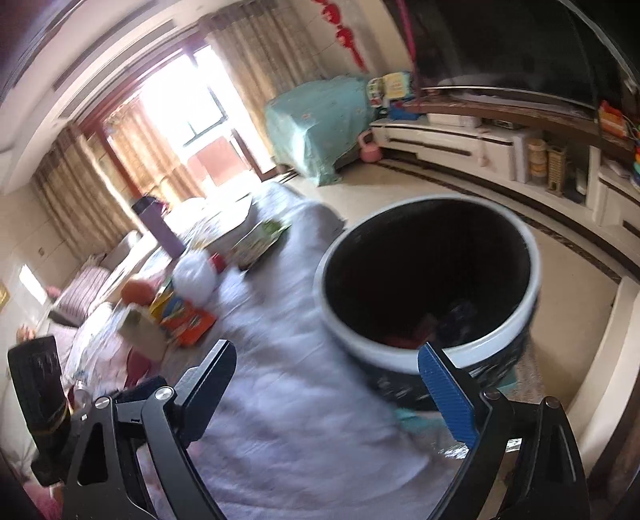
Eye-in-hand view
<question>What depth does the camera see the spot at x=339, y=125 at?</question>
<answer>about 1561 millimetres</answer>
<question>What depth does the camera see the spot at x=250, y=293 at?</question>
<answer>about 294 millimetres</answer>
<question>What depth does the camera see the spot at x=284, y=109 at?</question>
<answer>about 1771 millimetres</answer>
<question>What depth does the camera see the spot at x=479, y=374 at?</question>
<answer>about 137 millimetres</answer>
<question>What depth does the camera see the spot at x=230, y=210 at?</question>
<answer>about 535 millimetres</answer>
